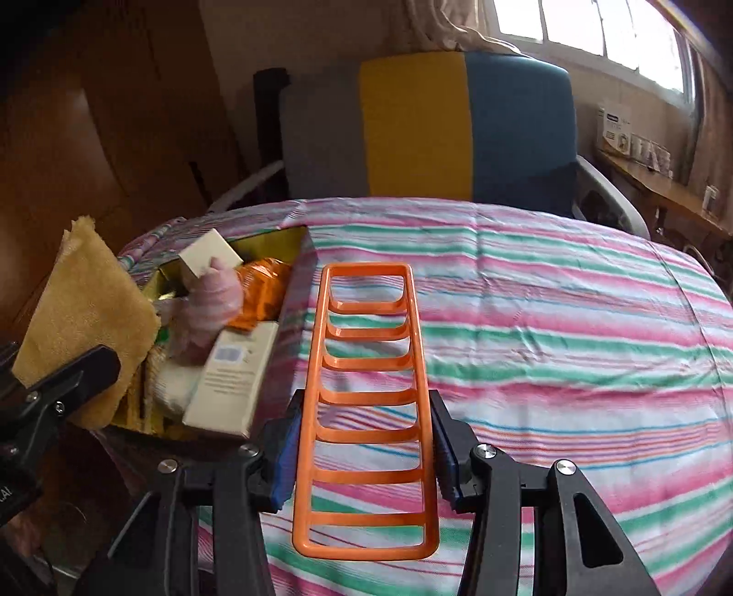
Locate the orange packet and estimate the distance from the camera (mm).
[262, 290], 238 millimeters
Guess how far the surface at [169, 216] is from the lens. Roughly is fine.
1004 millimeters
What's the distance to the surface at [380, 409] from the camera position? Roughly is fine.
206 millimeters
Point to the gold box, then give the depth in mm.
[298, 292], 269 millimeters
